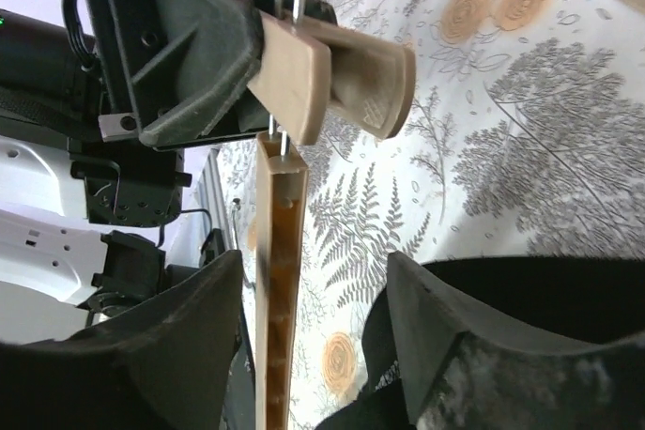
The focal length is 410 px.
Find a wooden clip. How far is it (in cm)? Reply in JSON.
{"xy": [281, 169], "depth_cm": 11.7}
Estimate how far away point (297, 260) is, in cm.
13.6
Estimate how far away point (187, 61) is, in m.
0.139
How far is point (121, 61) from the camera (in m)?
0.170
